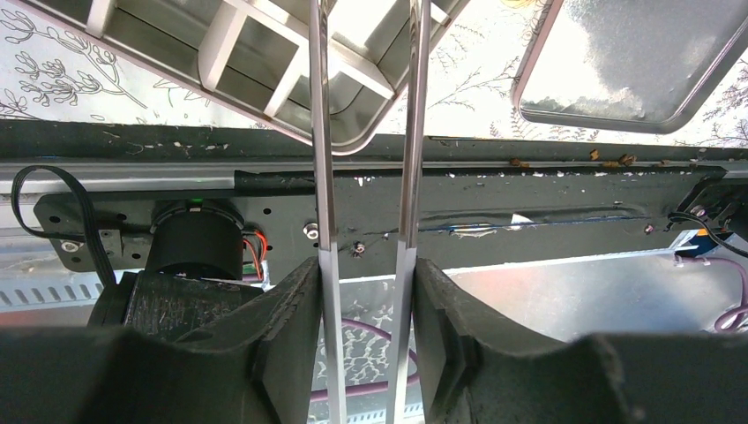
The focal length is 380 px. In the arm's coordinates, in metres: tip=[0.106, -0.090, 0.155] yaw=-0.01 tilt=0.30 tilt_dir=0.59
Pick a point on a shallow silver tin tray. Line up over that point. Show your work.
Shallow silver tin tray: pixel (227, 46)
Where the gripper would land: (331, 144)
Error right in the picture ≈ -0.045 m
Error up in the picture ≈ 0.057 m
Picture right, in the arm's axes = (cos(yaw), sin(yaw)) = (cos(-0.01), sin(-0.01)) = (1.000, -0.010)
Picture up, in the arm's axes = (-sin(yaw), cos(yaw)) = (0.010, 1.000)
Move = error right × picture right + error up × picture up = -0.045 × (1.000, -0.010) + 0.057 × (0.010, 1.000) = (-0.044, 0.057) m
Goal = tip + move = (0.106, -0.090) + (-0.044, 0.057) = (0.062, -0.033) m
Length of the move = √((-0.044)² + 0.057²) = 0.072 m
Lined up before moving (within 0.02 m)? 0.072 ≥ 0.02, so no
